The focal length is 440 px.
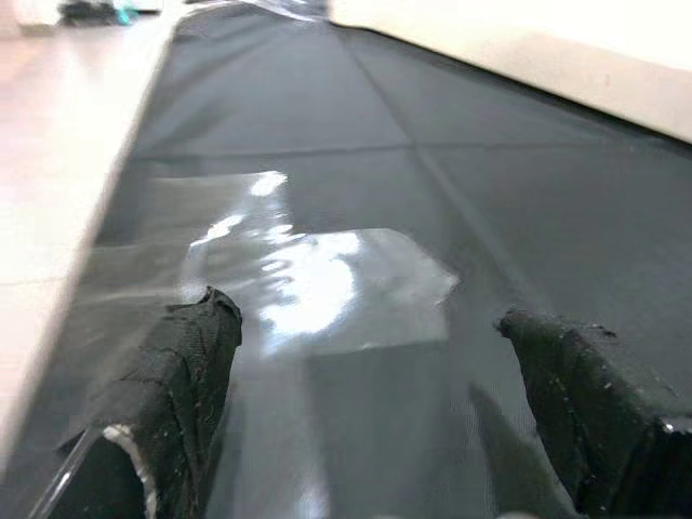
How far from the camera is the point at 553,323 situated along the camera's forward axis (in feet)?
0.28

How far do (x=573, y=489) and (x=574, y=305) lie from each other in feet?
0.28

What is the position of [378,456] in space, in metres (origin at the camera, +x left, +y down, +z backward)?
(-0.007, 0.048, -0.106)

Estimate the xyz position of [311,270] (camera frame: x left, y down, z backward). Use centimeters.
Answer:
(1.3, 0.4, -15.5)

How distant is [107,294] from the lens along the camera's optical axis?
0.476 feet

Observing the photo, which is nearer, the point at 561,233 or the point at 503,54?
the point at 561,233

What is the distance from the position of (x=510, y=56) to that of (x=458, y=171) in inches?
6.46

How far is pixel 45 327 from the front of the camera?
0.449ft

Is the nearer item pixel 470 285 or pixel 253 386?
pixel 253 386

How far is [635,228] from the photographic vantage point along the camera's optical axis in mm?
184

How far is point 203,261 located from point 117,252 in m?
0.04

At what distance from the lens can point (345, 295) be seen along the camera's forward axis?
0.15 metres

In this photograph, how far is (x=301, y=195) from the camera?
193 mm

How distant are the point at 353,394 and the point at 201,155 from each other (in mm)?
151

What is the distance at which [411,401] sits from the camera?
0.12 meters

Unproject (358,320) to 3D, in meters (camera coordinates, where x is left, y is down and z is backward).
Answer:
(-0.003, 0.019, -0.139)

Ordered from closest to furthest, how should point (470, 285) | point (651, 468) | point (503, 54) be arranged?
point (651, 468)
point (470, 285)
point (503, 54)

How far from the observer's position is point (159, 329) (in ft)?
0.26

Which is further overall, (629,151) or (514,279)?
(629,151)

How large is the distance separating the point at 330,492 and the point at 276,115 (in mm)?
212

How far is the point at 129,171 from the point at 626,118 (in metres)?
0.29

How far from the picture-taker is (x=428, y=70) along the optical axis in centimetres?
31.8

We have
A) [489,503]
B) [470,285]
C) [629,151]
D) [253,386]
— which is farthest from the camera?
[629,151]
